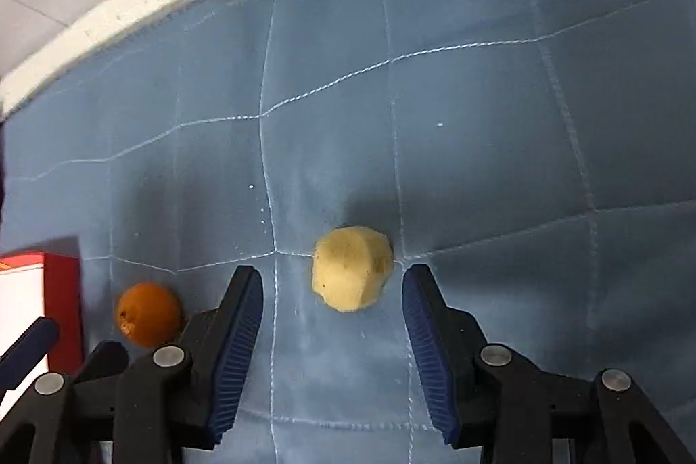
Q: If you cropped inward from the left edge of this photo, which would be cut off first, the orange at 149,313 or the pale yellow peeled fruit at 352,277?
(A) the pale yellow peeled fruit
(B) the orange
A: B
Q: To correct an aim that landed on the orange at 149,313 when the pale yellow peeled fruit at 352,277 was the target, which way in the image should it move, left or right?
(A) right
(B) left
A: A
